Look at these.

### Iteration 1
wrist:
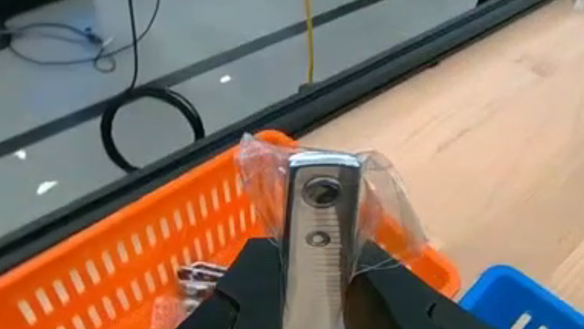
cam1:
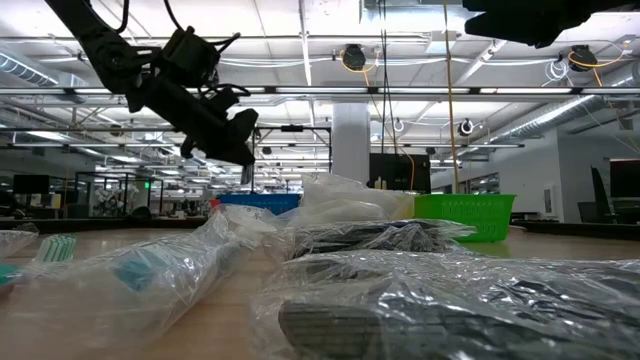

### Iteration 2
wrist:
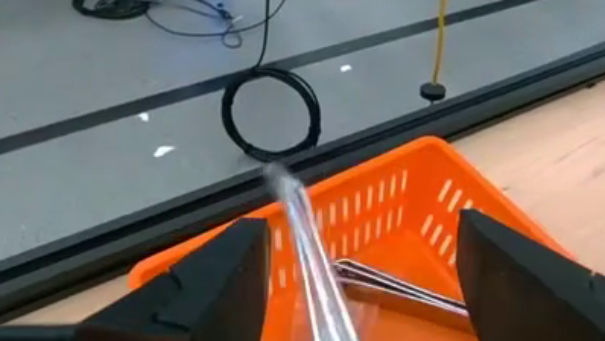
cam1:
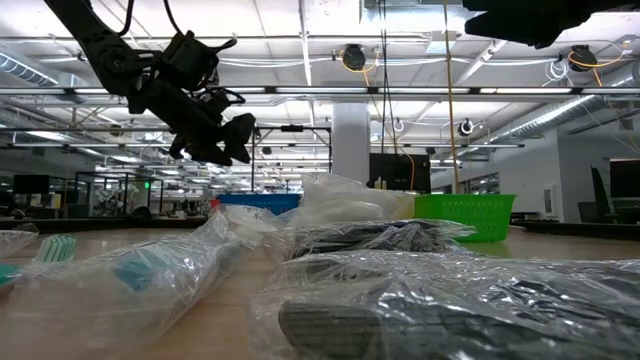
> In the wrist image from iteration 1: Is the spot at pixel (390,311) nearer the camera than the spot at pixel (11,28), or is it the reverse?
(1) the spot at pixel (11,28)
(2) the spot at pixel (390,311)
(2) the spot at pixel (390,311)
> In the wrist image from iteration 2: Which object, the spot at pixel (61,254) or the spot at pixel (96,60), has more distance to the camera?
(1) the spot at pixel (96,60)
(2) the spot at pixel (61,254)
(1) the spot at pixel (96,60)
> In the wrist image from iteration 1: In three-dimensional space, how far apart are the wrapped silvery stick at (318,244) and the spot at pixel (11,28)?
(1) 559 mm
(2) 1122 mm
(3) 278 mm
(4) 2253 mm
(4) 2253 mm
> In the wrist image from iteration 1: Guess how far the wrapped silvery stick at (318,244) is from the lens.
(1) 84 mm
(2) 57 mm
(1) 84 mm
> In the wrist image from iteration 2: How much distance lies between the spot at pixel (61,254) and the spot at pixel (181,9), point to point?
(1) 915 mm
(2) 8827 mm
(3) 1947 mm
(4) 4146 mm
(3) 1947 mm
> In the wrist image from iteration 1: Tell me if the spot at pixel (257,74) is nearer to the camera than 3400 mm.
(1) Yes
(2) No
(1) Yes
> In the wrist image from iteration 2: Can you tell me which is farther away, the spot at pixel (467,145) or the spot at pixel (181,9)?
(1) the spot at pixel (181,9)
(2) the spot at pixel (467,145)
(1) the spot at pixel (181,9)
